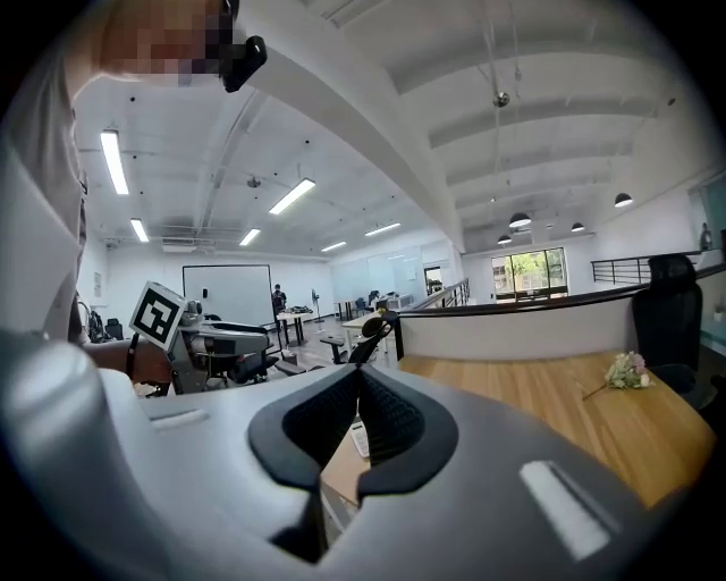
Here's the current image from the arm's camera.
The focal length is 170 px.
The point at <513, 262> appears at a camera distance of 5.311 m.
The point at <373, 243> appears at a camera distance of 6.140 m.
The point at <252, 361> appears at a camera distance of 1.773 m.
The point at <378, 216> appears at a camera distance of 5.823 m.
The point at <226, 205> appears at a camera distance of 3.459 m.
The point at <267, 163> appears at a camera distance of 2.607 m.
